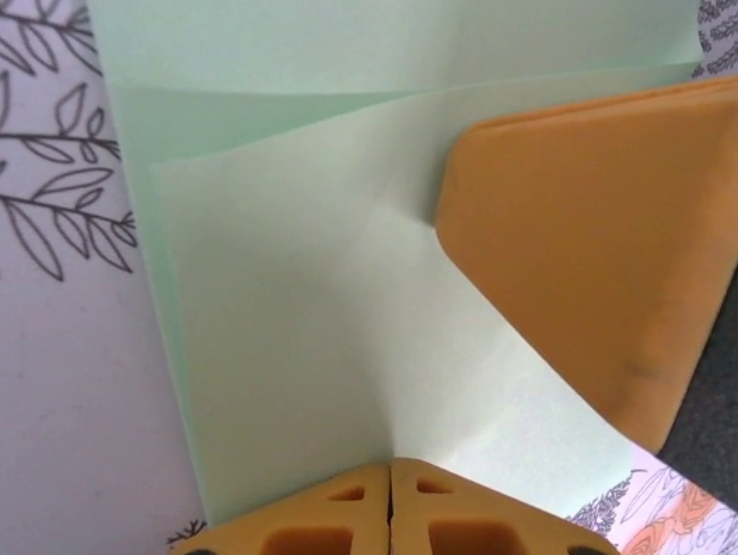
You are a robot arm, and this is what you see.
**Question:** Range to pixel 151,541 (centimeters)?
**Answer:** 7.3

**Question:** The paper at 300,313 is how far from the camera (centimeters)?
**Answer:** 7.3

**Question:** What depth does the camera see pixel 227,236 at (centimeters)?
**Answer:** 6.4

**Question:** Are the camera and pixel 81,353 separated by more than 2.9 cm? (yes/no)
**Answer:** yes

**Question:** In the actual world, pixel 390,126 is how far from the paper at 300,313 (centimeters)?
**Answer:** 2.7

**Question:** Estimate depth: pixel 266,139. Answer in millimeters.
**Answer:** 62

